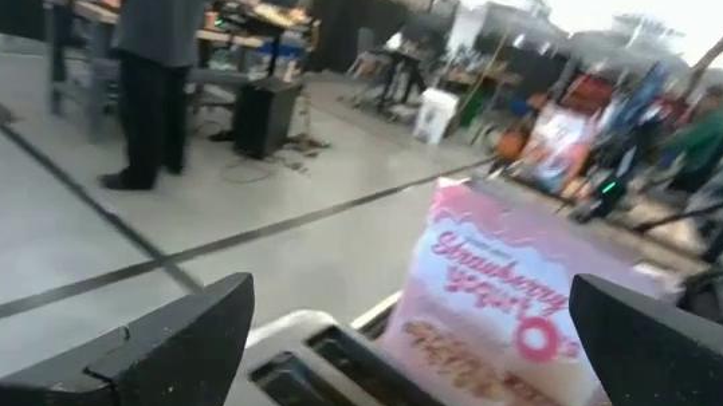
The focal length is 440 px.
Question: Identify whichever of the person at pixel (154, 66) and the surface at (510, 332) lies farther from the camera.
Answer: the person at pixel (154, 66)

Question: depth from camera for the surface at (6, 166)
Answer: approx. 2.52 meters

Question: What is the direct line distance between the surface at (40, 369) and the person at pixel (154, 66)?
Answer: approx. 2.70 meters

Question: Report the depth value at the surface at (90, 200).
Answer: approx. 2.43 meters

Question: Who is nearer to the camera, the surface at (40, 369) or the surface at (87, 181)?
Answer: the surface at (40, 369)

